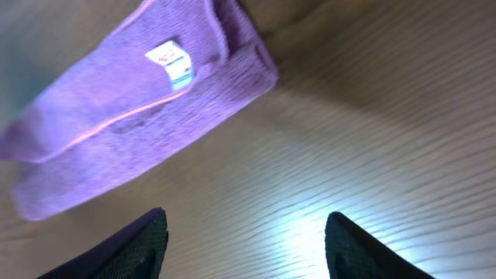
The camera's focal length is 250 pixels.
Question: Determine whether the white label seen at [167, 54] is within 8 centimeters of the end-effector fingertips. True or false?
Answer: false

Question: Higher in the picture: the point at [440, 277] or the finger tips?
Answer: the finger tips

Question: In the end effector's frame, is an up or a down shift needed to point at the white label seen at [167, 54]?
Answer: up

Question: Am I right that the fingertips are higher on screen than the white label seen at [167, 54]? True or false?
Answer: false

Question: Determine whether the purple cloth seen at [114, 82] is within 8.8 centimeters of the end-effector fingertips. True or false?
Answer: false

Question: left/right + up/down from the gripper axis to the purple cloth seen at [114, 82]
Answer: left 10.8 centimeters, up 2.8 centimeters

